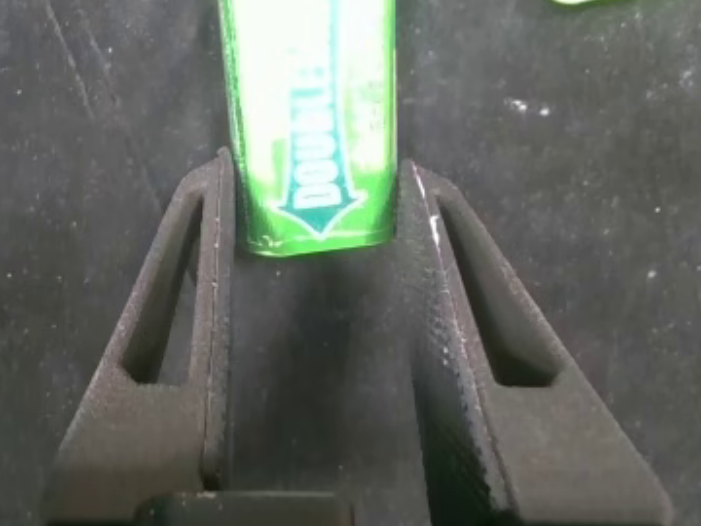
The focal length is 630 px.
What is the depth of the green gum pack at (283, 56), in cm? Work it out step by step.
True size ~ 3.0 cm
Edge pixels: (224, 57), (393, 56)
Size in pixels = sqrt((393 - 224)**2 + (57 - 56)**2) = 169 px
Depth = focal length * true size / size in pixels = 630 * 3.0 / 169 = 11.2 cm
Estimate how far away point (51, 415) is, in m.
0.14
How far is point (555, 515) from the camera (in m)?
0.07
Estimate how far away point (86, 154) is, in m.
0.12
